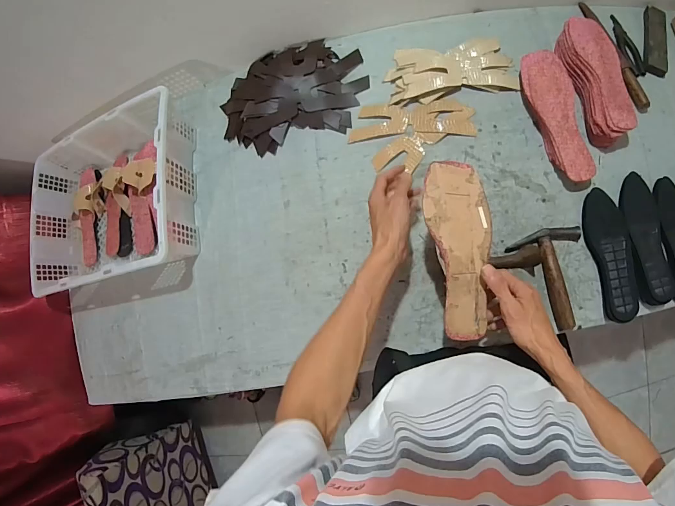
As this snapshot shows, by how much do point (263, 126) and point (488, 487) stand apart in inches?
28.66

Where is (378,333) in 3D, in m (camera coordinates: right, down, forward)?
(0.071, 0.141, 0.688)

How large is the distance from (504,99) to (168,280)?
0.78m

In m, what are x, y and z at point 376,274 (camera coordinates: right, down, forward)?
(0.049, 0.027, 0.500)

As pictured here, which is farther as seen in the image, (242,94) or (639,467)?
(242,94)

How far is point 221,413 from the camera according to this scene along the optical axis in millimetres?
1619

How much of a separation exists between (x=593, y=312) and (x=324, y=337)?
1.585 feet

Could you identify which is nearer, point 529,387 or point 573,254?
point 529,387

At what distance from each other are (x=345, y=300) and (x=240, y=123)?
481 millimetres

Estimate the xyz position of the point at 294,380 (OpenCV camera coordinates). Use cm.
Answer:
(-5.0, 13.8, 42.1)

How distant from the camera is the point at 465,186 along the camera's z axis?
0.48m

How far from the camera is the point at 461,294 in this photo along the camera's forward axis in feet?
1.65

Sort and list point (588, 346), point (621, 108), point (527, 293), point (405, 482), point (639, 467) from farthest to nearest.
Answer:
point (588, 346) → point (621, 108) → point (527, 293) → point (639, 467) → point (405, 482)

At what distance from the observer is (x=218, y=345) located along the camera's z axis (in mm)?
766

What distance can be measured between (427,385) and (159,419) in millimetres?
1280

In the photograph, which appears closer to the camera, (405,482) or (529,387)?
(405,482)

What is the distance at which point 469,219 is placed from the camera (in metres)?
0.49

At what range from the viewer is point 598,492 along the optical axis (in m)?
0.18

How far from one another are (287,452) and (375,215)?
1.093ft

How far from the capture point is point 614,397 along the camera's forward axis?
1.19 meters

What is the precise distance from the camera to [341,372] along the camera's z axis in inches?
17.18

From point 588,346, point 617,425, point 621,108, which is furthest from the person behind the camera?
point 588,346

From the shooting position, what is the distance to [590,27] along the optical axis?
553mm
